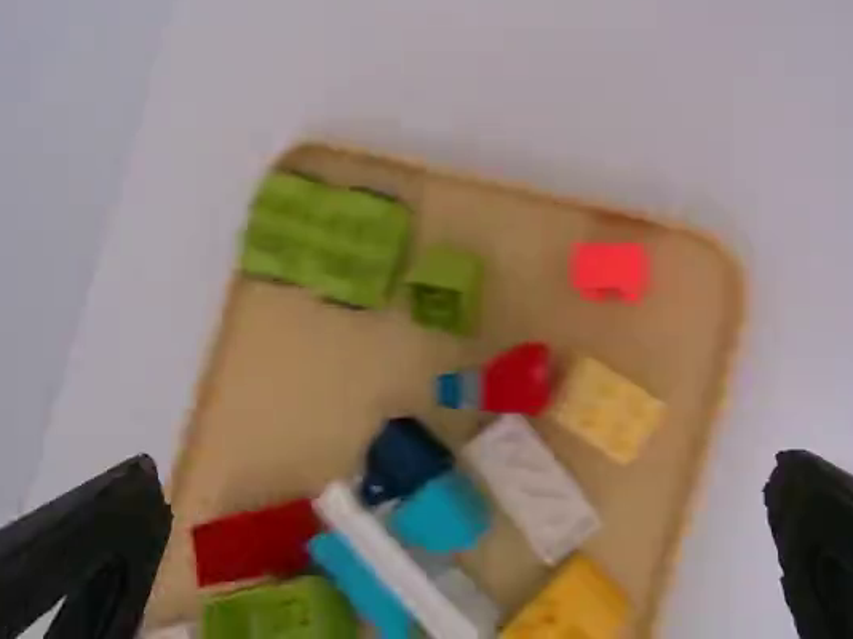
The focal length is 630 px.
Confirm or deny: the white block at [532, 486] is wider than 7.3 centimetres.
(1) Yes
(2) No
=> 2
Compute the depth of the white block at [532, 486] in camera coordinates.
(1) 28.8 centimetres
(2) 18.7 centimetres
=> 1
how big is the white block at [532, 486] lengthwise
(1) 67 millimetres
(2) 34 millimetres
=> 1
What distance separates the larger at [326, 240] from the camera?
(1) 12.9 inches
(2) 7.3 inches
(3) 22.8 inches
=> 1
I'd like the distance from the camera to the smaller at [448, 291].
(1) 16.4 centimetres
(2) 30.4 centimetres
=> 2
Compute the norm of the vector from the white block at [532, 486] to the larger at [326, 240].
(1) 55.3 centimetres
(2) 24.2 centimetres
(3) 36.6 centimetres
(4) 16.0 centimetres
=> 4
